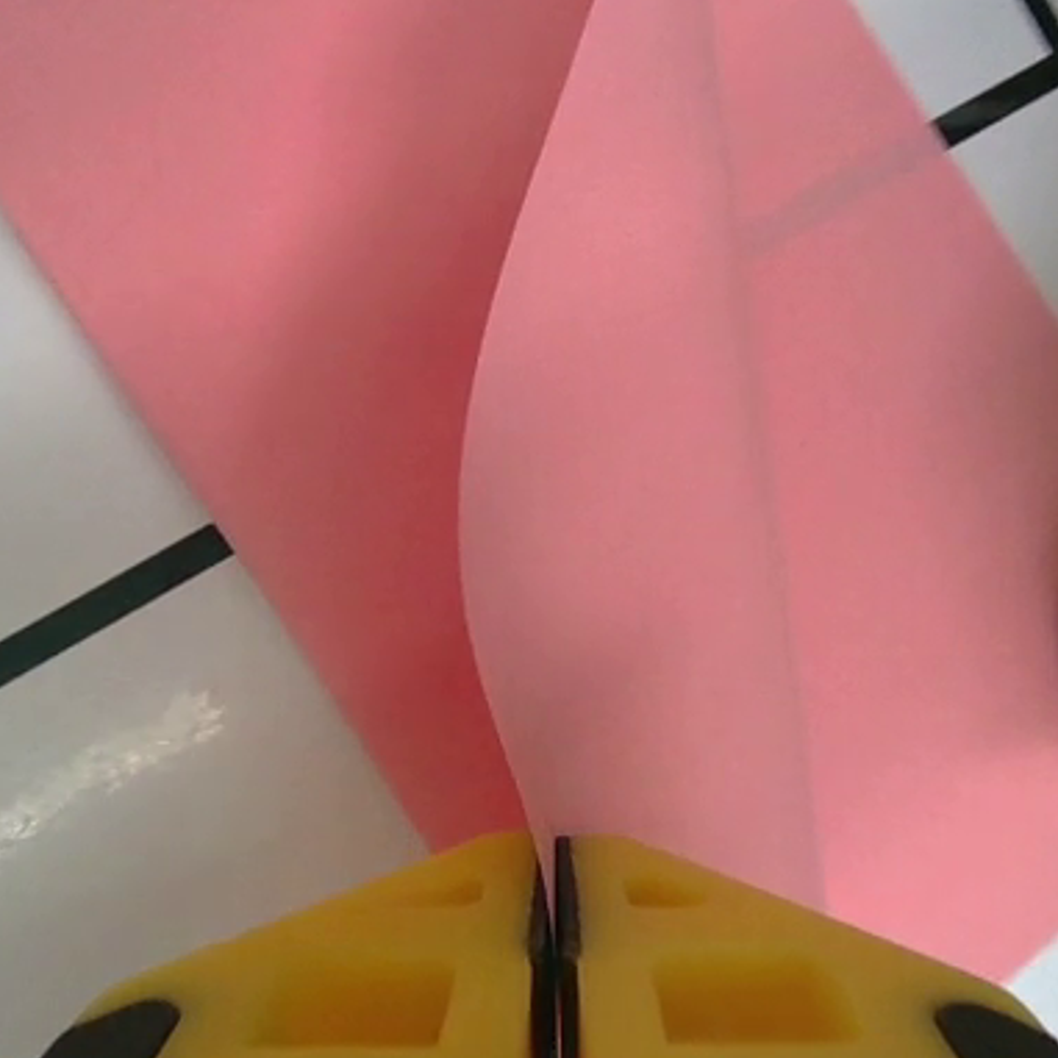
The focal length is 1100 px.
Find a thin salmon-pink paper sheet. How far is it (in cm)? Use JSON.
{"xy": [465, 159], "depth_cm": 12.1}
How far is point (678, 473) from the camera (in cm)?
12.3
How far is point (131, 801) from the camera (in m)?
0.111
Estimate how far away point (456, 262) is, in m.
0.120
